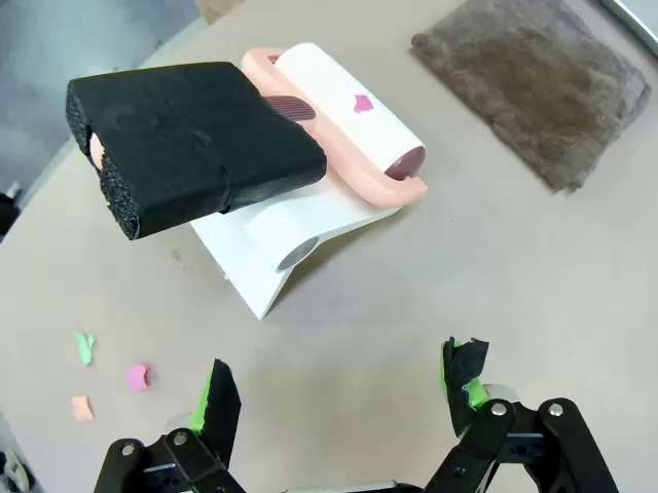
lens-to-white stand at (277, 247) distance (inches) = 6.0
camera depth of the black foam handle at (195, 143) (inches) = 4.6
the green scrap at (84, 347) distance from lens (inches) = 10.1
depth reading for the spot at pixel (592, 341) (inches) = 8.6
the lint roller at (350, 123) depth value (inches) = 7.4
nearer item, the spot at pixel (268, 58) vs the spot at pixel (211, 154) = spot at pixel (211, 154)
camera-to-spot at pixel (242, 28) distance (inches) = 10.7
